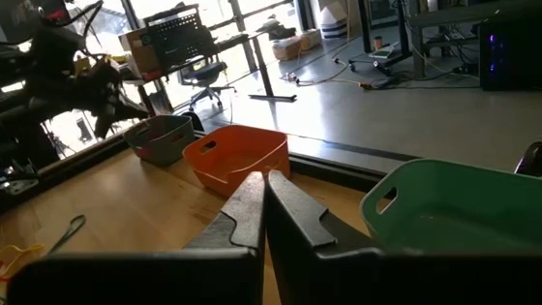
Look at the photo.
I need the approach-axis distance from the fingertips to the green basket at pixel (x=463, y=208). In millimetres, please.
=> 136 millimetres
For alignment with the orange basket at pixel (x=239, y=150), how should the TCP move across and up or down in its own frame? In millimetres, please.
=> 10 millimetres left, 155 millimetres down
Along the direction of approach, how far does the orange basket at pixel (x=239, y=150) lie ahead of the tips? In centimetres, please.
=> 38 centimetres
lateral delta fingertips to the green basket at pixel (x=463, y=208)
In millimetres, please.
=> 187 millimetres right
